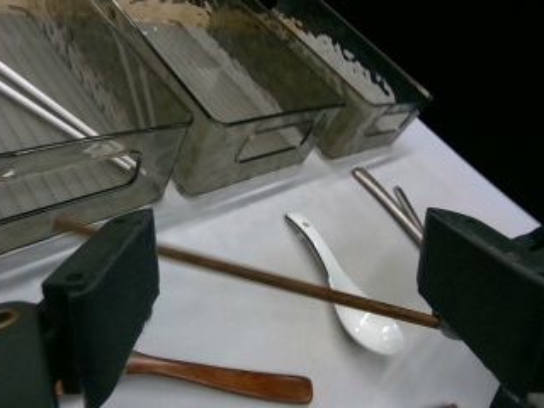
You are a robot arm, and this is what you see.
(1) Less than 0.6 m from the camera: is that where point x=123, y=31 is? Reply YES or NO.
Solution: YES
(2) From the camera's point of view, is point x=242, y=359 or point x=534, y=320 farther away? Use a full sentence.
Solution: Between point x=242, y=359 and point x=534, y=320, the one that lies farther from the camera is point x=242, y=359.
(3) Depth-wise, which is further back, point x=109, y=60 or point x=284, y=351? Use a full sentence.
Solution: Of point x=109, y=60 and point x=284, y=351, the more remote from the camera is point x=109, y=60.
